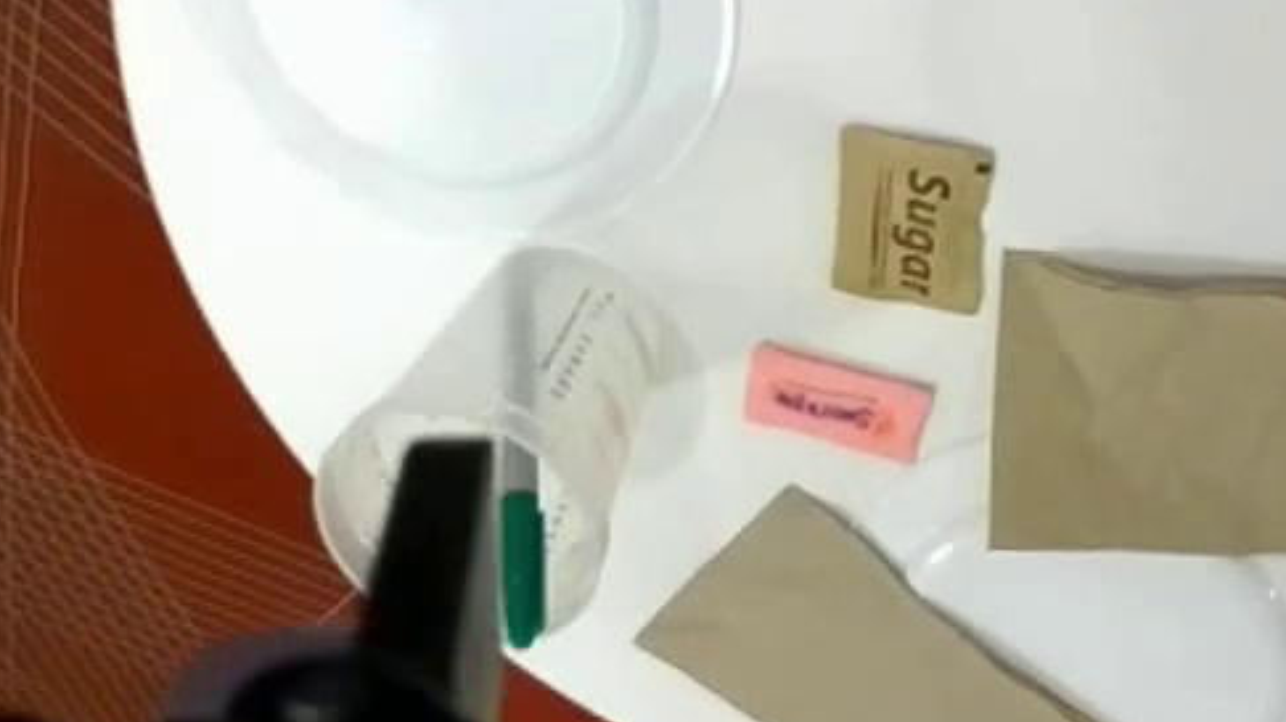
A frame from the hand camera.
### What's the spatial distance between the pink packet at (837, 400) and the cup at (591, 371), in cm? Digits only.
8.6

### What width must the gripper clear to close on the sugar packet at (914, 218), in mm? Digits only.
46

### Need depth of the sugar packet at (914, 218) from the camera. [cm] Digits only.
61.9

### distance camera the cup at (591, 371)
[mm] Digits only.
655

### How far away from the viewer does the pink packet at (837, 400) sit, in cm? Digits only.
66.8

